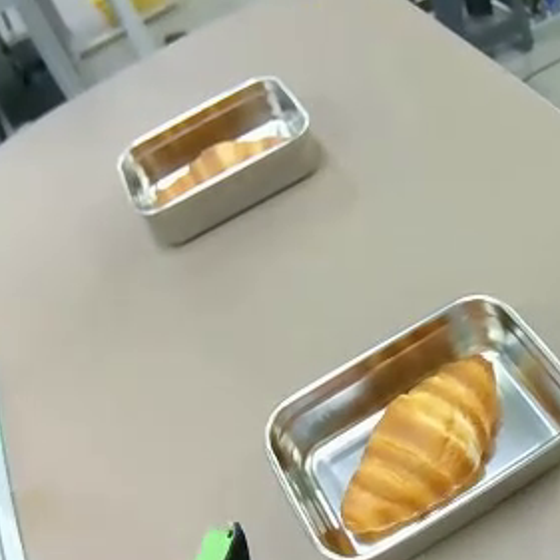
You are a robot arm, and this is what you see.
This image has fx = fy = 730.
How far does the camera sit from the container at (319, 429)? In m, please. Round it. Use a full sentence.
The container at (319, 429) is at a depth of 0.48 m.
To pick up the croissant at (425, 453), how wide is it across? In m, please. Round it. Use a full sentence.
The croissant at (425, 453) is approximately 0.07 m in width.
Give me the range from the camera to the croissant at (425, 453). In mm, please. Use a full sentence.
The z-distance from the camera to the croissant at (425, 453) is 417 mm.
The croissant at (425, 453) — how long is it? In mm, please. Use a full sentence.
In real life, the croissant at (425, 453) is about 111 mm long.
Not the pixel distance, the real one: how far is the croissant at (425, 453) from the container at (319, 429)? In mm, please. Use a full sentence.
The container at (319, 429) lies at a distance from the croissant at (425, 453) of about 91 mm.
